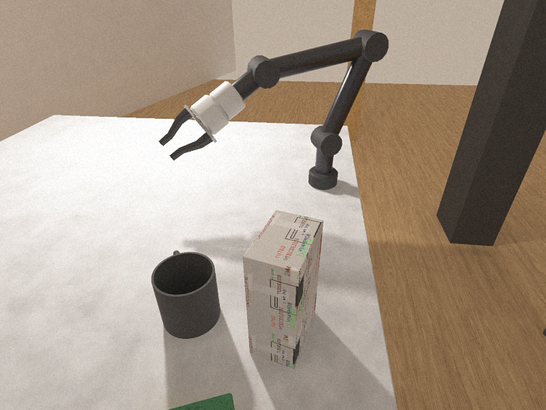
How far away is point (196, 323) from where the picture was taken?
1.481ft

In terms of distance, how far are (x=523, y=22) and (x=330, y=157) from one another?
3.393 feet

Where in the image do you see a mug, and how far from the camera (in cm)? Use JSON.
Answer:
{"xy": [192, 306], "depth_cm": 43.3}

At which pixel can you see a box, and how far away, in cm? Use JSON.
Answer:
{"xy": [282, 285], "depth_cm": 35.4}

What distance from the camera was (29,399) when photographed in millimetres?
398

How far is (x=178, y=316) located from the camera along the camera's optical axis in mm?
438

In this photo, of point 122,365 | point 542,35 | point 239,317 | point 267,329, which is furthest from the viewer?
point 542,35

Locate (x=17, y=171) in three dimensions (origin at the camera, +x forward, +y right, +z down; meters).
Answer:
(0.883, -0.667, -0.088)

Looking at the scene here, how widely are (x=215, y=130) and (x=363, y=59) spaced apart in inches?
12.74

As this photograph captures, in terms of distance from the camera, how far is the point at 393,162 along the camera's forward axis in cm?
248.2

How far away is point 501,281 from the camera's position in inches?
58.65

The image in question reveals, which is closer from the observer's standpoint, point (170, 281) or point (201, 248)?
point (170, 281)

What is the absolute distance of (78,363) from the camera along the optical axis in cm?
43.5

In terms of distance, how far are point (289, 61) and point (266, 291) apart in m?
0.47

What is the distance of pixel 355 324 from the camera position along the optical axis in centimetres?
48.1

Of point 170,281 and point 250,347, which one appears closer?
point 250,347

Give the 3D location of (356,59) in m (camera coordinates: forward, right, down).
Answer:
(0.673, 0.166, -0.290)

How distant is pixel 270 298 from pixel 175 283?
195mm

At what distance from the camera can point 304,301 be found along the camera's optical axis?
39.4cm
